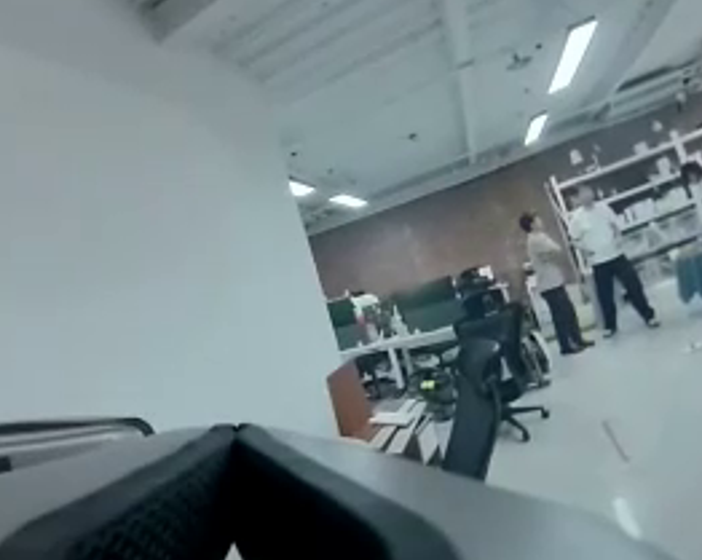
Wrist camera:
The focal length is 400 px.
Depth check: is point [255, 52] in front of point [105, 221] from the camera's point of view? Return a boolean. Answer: False
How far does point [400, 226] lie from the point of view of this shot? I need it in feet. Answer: 17
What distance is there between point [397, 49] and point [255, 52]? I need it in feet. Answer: 3
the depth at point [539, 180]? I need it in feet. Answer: 16
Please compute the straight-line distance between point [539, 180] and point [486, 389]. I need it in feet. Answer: 14
